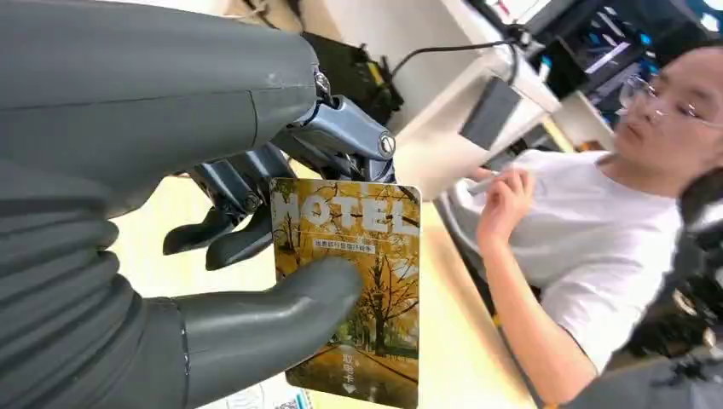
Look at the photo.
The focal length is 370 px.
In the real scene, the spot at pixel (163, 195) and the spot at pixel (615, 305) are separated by 54.1 cm, point to point.
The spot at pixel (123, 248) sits 24.2 cm from the camera.
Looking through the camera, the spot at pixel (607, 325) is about 46.6 cm away.
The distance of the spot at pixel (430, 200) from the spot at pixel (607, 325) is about 29.7 cm.
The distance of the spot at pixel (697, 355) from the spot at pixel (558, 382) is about 164.7 cm.
